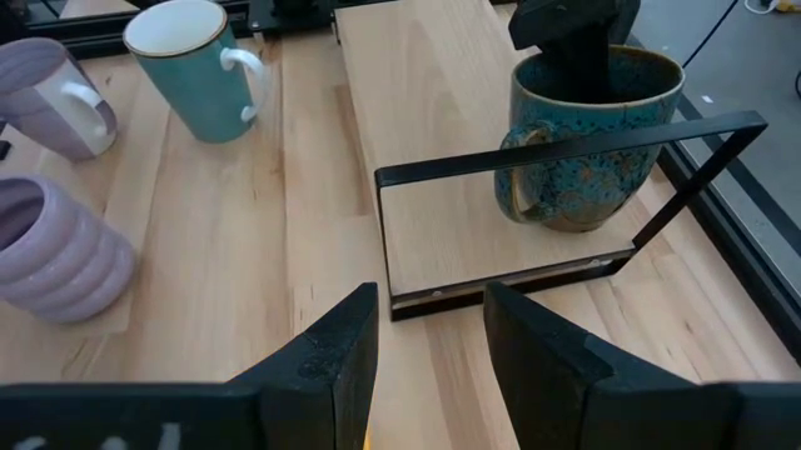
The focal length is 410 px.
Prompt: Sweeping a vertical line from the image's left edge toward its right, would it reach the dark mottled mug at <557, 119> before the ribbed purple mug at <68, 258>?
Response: No

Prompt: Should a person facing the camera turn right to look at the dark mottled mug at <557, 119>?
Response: No

